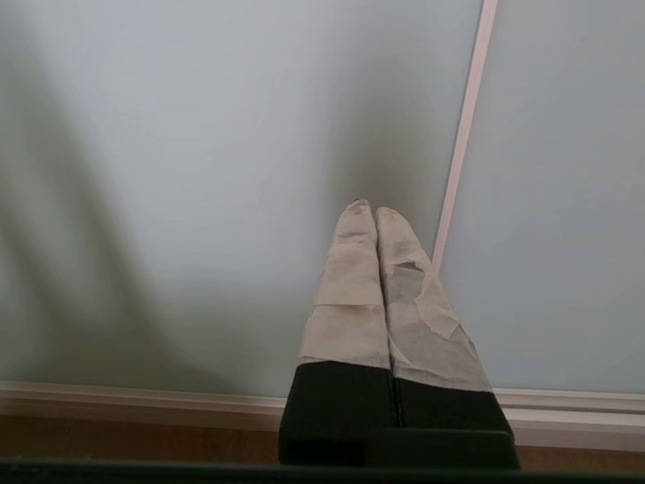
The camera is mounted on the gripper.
Q1. Give me the range from the camera to the bottom rail near (101, 396). Reply in plain English.
A1. Estimated at 80.3cm.

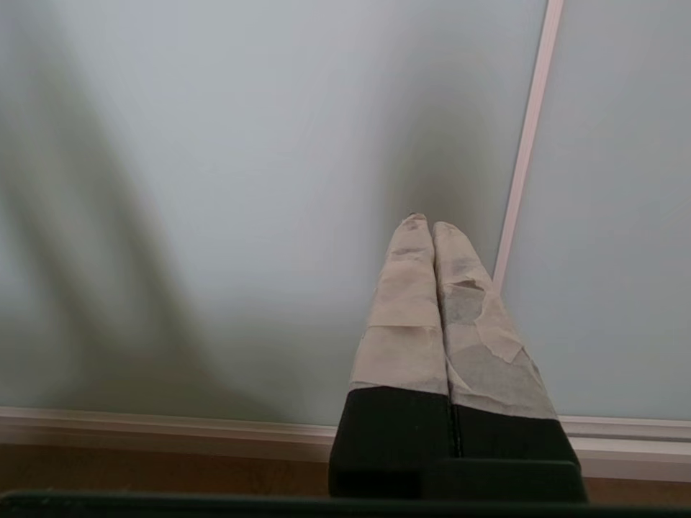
Q2. Give me the range from the camera to the pale rail near (139, 424). Reply in plain English.
A2. Estimated at 82.8cm.

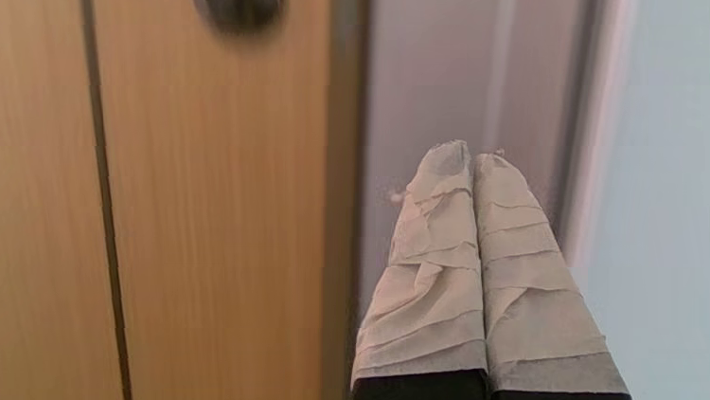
Q3. Give me the range from the camera to the surface at (520, 3). Reply in plain English.
A3. Estimated at 42.9cm.

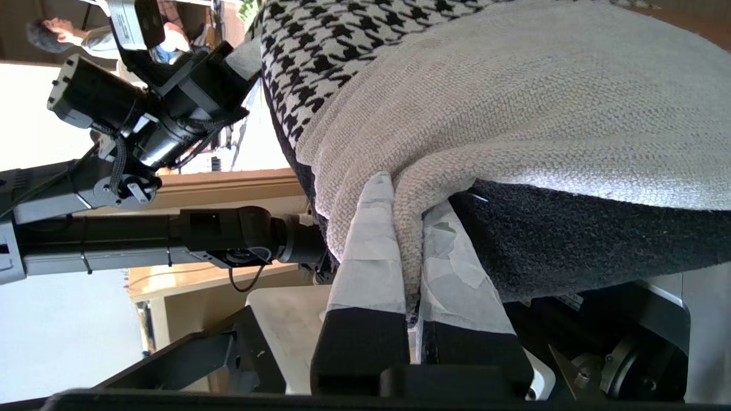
Q4. Give me the range from the camera to the surface at (558, 321). Reply in plain English.
A4. Estimated at 49.4cm.

